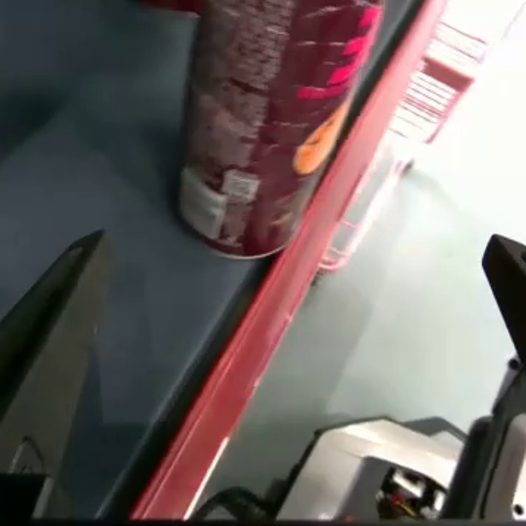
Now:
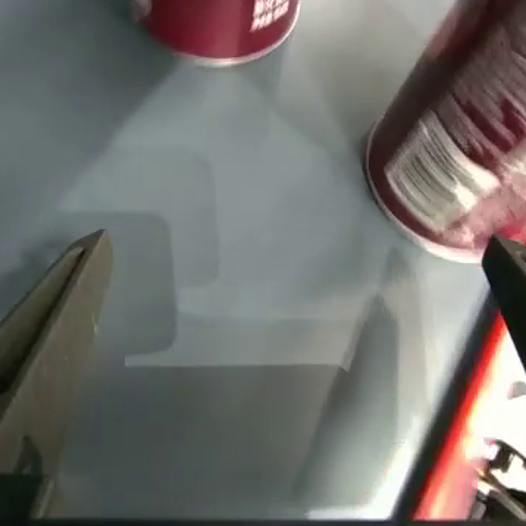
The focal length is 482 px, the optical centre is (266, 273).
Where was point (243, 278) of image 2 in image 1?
hidden
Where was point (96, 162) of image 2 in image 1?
[2, 180]
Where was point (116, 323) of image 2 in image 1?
[7, 278]
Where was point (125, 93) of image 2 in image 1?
[26, 138]
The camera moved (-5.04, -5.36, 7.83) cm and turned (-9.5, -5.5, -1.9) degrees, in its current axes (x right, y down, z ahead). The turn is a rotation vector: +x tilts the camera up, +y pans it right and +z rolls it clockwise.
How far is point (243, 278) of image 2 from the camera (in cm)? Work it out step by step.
Match in image 1: hidden, so can't triangulate
Depth ≈ 15.4 cm
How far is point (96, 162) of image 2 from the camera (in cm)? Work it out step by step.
Match in image 1: (2, 180)
Lens distortion: small
Corrected for the turn = (2, 180) rotated by (9.5, 5.5, 1.9) degrees = (53, 92)
Shift in y = 92 − 162 = -70 px
Pixels from centre = 92 − 273 = -181 px
Depth = (focal length × move down − pixels from centre × move ahead) ÷ shift = (482 × (-5.36) − (-181) × 7.83) ÷ (-70) = (-2583.52 − (-1417.23)) ÷ (-70) = -1166.29 ÷ (-70) = 16.7 cm
